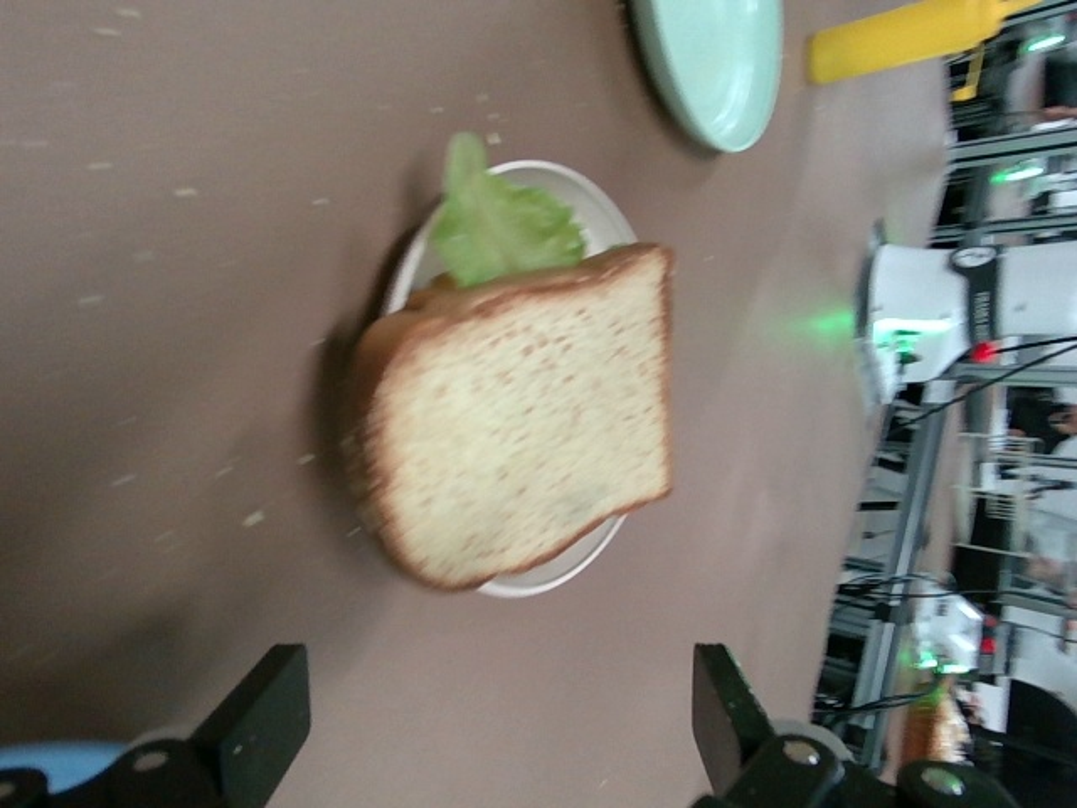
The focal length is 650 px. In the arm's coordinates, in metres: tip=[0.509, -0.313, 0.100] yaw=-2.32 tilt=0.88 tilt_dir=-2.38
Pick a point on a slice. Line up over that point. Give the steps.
Slice: at (514, 394)
Going straight down, the gripper lands at: (272, 559)
Error right in the picture ≈ 0.070 m
Error up in the picture ≈ 0.057 m
Picture right, in the arm's axes = (cos(yaw), sin(yaw)) = (cos(-2.32), sin(-2.32)) = (-0.681, -0.732)
Picture up, in the arm's axes = (-sin(yaw), cos(yaw)) = (0.732, -0.681)
Move = error right × picture right + error up × picture up = 0.070 × (-0.681, -0.732) + 0.057 × (0.732, -0.681) = (-0.006, -0.090) m
Target = tip + move = (0.509, -0.313) + (-0.006, -0.090) = (0.503, -0.403) m
Distance to move = √((-0.006)² + (-0.090)²) = 0.090 m
Lined up before moving (within 0.02 m)? 0.090 ≥ 0.02, so no
